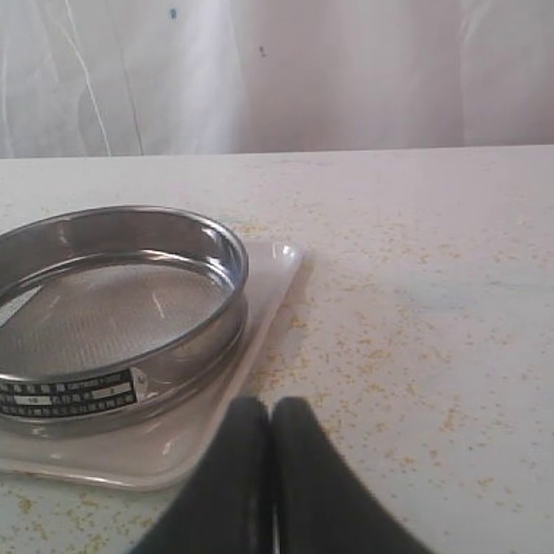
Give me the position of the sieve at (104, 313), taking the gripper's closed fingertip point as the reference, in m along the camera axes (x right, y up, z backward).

(-0.110, 0.000, -0.380)

